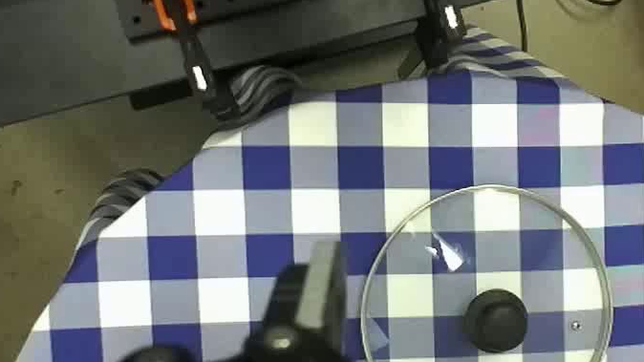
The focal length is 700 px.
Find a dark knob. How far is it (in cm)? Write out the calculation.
Location: (497, 315)
Opposite edges: (464, 320), (526, 320)
Size in the image = 526 - 464 = 62 px
Real size ≈ 5.8 cm
Distance = focal length × real size / size in the image = 700 × 5.8 / 62 = 65.5 cm
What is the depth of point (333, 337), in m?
0.13
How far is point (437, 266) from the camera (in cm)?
67.0
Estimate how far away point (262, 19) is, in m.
0.59
